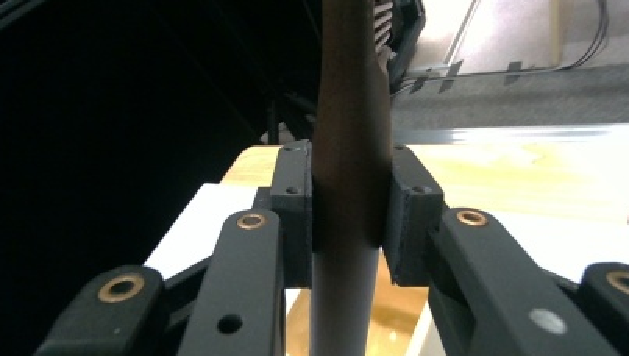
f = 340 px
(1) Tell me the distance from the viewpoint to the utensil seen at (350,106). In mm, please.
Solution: 81
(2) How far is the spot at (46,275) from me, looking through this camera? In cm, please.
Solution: 96.2
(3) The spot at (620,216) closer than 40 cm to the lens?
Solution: Yes.
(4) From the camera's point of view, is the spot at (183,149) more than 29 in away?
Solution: Yes.
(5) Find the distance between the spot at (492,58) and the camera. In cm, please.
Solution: 148.5
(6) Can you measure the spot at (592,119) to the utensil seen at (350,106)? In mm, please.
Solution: 1333
